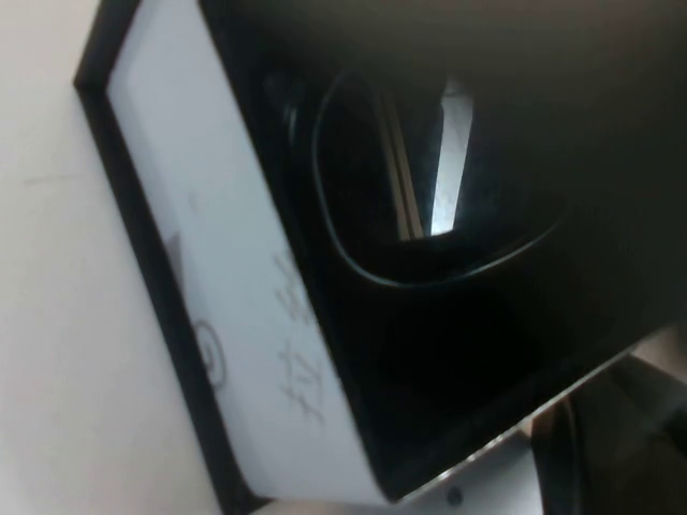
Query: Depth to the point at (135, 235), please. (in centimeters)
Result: Maybe 9.9 cm.
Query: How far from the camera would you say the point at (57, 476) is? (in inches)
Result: It's about 3.4 in away.
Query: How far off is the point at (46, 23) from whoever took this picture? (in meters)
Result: 0.103 m, roughly.
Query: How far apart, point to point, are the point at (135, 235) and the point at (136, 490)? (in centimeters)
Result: Close to 3.7 cm.
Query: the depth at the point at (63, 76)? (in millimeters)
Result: It's 102 mm away.
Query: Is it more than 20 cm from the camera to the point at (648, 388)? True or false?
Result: false
